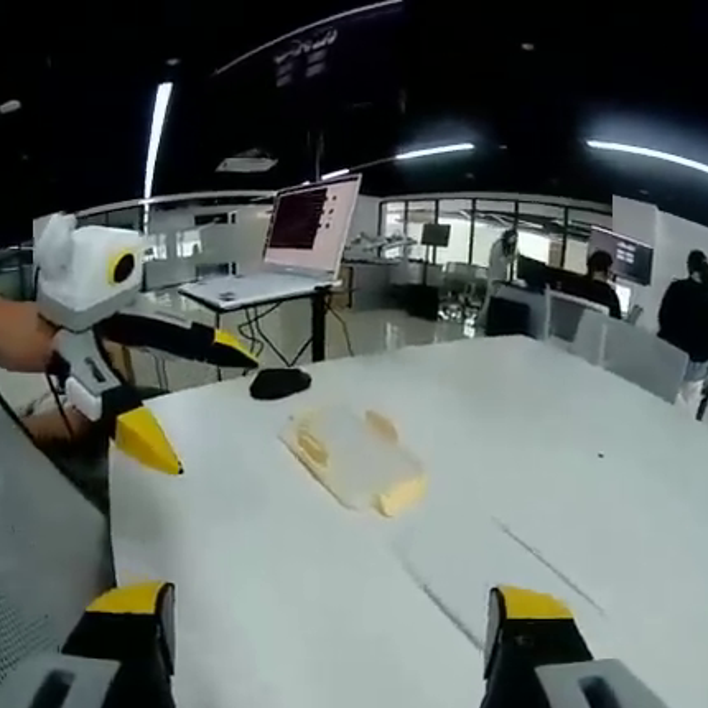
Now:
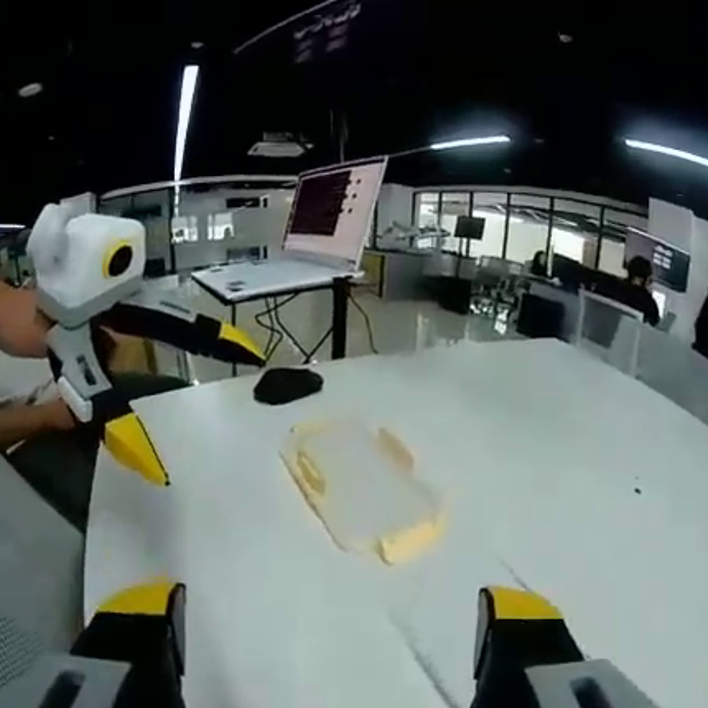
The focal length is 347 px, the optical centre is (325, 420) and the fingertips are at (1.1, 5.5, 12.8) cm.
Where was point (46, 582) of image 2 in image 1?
[75, 562]
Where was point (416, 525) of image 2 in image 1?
[404, 482]
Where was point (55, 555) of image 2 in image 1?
[80, 537]
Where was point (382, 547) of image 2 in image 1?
[381, 502]
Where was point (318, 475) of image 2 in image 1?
[320, 448]
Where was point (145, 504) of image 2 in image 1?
[164, 489]
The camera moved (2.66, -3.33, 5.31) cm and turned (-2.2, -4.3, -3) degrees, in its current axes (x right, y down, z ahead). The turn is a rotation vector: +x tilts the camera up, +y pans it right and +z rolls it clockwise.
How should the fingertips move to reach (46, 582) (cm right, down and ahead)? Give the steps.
Same point in image 1: (75, 562)
Lens distortion: too large to triangulate
Depth by eye ≈ 19.5 cm
Right of the camera ≈ -23.1 cm
Down from the camera ≈ 13.4 cm
From the fingertips = (right, down, depth) − fingertips = (-23.1, 13.4, 19.5) − (1.1, 5.5, 12.8) = (-24.2, 7.9, 6.7) cm
Between the fingers? no
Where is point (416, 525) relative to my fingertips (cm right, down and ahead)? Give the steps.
Same point in image 1: (404, 482)
Lens distortion: small
Corrected for the turn = (404, 482) rotated by (2.2, 4.3, 3) degrees = (428, 474)
Shift in y = 474 − 525 = -51 px
Pixels from centre = 474 − 420 = 54 px
Depth = (focal length × move down − pixels from centre × move ahead) / shift = (347 × (-3.33) − 54 × 5.31) / (-51) = (-1155.51 − 286.74) / (-51) = -1442.25 / (-51) = 28.3 cm
Right of the camera ≈ 7.9 cm
Down from the camera ≈ 9.0 cm
From the fingertips = (right, down, depth) − fingertips = (7.9, 9.0, 28.3) − (1.1, 5.5, 12.8) = (6.8, 3.5, 15.5) cm
Between the fingers? no
